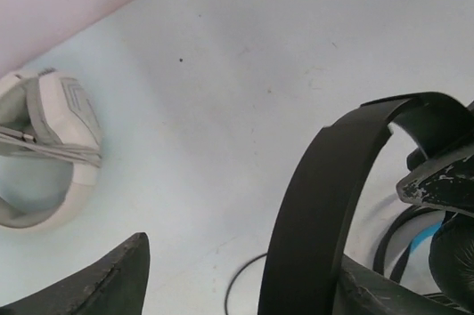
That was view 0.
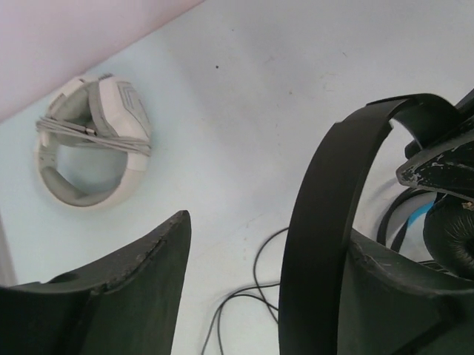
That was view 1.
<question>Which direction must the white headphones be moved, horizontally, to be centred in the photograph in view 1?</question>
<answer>right</answer>
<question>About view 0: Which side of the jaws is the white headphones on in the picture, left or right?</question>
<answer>left</answer>
